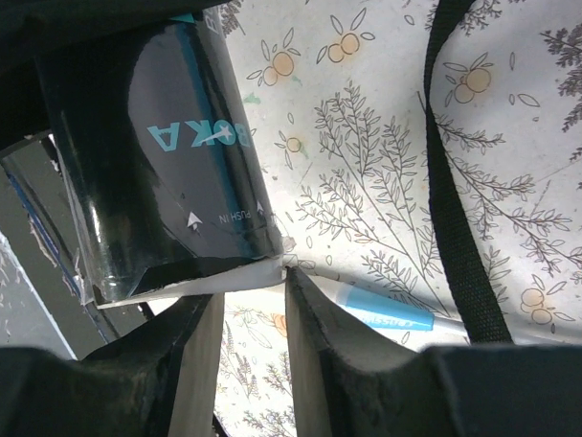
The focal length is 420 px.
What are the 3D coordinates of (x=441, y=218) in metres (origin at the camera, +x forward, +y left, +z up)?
(0.209, -0.073, 0.000)

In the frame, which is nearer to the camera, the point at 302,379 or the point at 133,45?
the point at 302,379

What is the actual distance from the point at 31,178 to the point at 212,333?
313mm

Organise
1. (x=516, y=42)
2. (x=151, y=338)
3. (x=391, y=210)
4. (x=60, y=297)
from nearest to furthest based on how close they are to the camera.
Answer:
(x=151, y=338) → (x=516, y=42) → (x=391, y=210) → (x=60, y=297)

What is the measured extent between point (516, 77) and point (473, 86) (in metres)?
0.016

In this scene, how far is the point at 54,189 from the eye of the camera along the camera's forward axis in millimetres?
328

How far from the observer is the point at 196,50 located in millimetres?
121

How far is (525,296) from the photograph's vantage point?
0.208 metres

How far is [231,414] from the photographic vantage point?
0.320 m

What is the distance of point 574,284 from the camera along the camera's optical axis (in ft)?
0.649

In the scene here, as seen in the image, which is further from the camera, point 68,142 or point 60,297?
point 60,297

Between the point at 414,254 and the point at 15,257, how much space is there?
1.206 ft

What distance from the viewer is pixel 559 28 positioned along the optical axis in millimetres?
173

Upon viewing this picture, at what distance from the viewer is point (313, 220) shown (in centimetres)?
24.1

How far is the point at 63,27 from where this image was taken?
8.7 centimetres

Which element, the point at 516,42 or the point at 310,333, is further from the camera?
the point at 516,42

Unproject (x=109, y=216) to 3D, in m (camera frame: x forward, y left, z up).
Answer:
(0.114, 0.052, 0.001)

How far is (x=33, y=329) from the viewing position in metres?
0.404

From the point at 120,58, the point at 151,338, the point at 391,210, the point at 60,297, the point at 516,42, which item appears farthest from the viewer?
the point at 60,297

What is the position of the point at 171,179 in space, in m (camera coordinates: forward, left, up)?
(0.113, 0.033, 0.011)

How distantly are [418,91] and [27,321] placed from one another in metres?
0.425

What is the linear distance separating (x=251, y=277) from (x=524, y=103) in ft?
0.470
